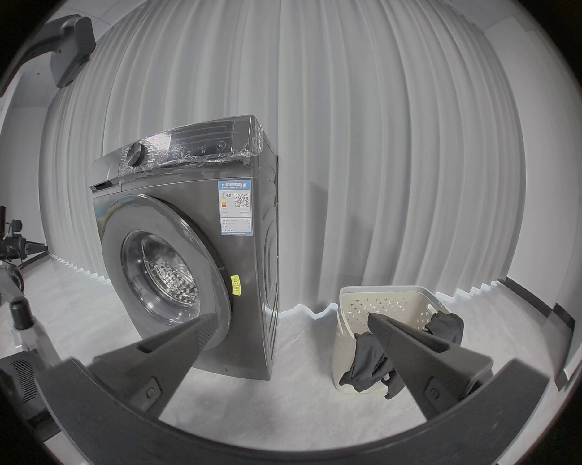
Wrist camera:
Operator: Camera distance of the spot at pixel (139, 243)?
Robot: 38 cm
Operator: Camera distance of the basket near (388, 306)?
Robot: 57 cm
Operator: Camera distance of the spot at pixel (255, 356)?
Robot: 43 cm
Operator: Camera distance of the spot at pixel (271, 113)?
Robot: 64 cm
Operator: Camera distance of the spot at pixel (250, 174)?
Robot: 29 cm
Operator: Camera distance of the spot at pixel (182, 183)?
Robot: 29 cm
